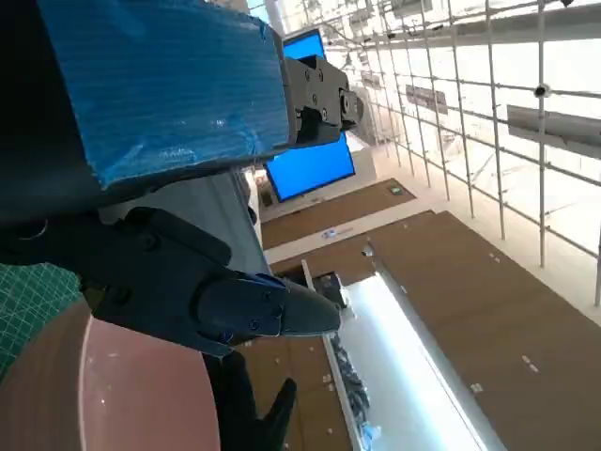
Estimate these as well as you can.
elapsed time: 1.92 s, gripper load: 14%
Estimate the real-world distance between the spot at pixel <377, 240> and the spot at pixel <289, 210>. -> about 1.7 metres
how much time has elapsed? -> 1.92 s
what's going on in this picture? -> a tilted view from a robot gripper with black fingers and blue tape, with a pink rounded object close by and a room with brown panels, a blue screen and a wire grid behind.
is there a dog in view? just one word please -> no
depth from camera for the spot seen at <114, 394> -> about 0.3 metres
If I drew a straight line from the spot at pixel <357, 308> to the spot seen at <114, 394>, how long would it be? -> about 3.1 metres
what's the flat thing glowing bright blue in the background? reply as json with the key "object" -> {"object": "screen"}
